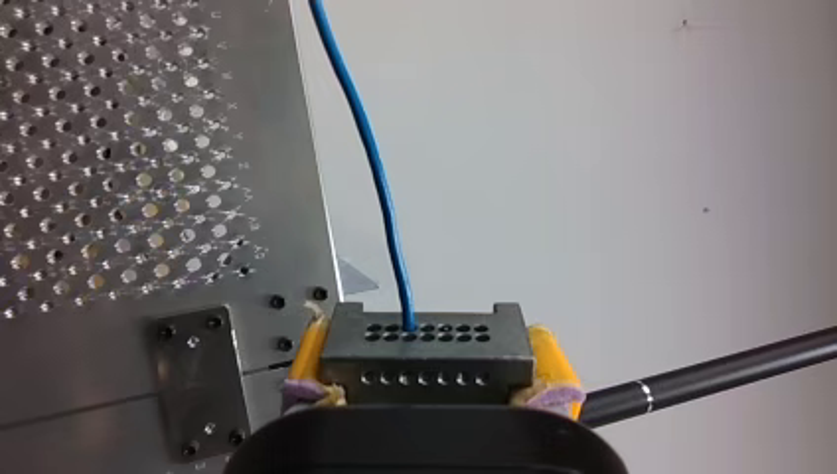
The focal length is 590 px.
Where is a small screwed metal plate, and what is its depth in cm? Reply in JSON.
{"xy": [198, 380], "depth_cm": 39.8}
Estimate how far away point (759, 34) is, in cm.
131.9
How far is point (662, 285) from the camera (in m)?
1.251
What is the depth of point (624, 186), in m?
1.216
